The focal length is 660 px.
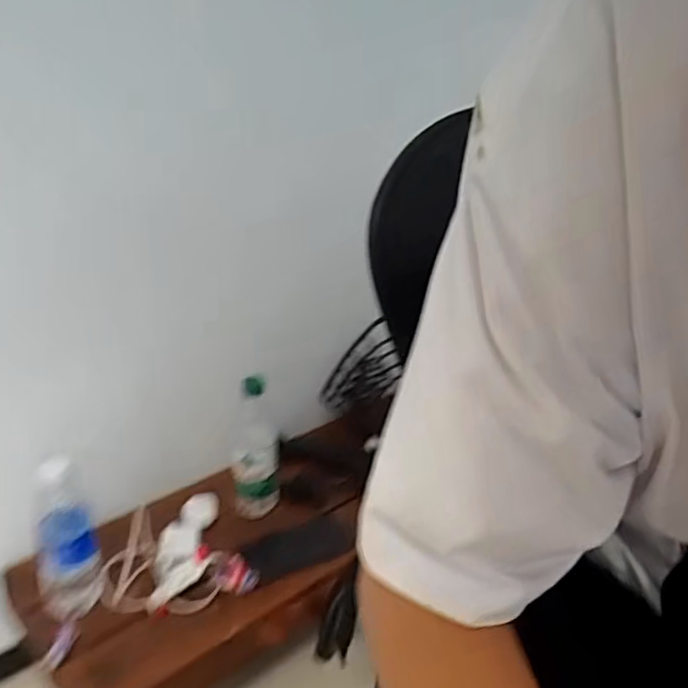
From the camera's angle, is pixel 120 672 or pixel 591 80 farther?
pixel 120 672

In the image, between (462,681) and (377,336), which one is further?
(377,336)

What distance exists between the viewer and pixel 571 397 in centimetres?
23.5

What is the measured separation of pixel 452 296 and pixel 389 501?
0.09 meters

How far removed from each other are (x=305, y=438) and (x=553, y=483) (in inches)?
39.06

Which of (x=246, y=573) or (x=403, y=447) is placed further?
(x=246, y=573)

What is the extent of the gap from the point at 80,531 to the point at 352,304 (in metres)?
0.57

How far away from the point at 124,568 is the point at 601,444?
816mm

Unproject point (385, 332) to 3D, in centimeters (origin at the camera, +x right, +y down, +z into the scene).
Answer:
(7.7, -2.1, 122.5)

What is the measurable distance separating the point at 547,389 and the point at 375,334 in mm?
982

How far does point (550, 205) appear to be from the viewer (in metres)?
0.22

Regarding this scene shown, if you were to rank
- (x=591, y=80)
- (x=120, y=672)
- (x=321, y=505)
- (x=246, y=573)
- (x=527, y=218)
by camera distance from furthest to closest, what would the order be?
(x=321, y=505)
(x=246, y=573)
(x=120, y=672)
(x=527, y=218)
(x=591, y=80)

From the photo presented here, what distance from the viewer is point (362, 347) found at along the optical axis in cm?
121.3

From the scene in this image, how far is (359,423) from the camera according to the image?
1135 millimetres

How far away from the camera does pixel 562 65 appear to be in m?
0.21

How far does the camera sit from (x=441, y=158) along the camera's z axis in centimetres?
60.0

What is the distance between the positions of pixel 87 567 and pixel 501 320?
2.393ft

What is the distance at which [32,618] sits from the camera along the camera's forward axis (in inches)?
32.04

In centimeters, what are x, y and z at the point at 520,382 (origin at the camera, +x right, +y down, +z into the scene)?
(6.4, 1.4, 23.7)

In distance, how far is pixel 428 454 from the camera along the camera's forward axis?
0.860 ft

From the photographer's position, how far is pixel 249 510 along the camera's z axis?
100.9 cm

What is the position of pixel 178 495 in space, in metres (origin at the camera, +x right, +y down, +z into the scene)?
(-0.263, 0.240, 1.043)

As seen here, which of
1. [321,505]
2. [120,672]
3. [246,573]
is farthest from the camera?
[321,505]
